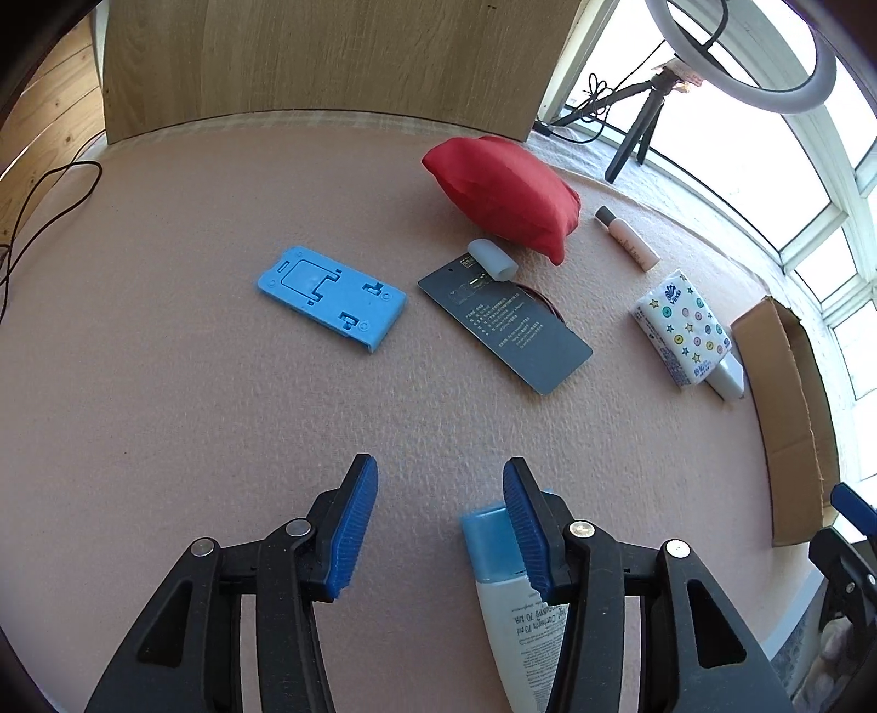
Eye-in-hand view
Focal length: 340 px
depth from camera for the small bottle near (637, 248)
Tell me briefly.
=> Close to 0.242 meters.
How far does the camera sit from the dark card near (513, 323)? Tell me briefly.
=> It's roughly 0.181 meters from the lens.
How long is the dark card near (513, 323) physically? Tell me briefly.
=> I'd say 0.094 meters.
How far off is the red pouch near (507, 191) from whoever took this picture? Tell me briefly.
=> 0.175 meters from the camera.
